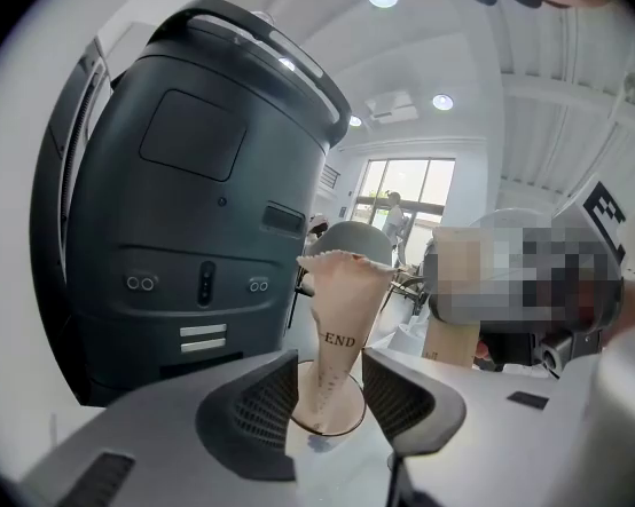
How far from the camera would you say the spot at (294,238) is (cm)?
Close to 43.6 cm.
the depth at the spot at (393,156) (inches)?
Approximately 207.2 in.
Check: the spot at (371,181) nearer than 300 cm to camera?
no
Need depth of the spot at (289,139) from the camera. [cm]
The depth is 33.7 cm.
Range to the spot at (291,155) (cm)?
Maybe 35.4 cm.
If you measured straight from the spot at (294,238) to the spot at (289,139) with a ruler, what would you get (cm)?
It's about 23.0 cm.
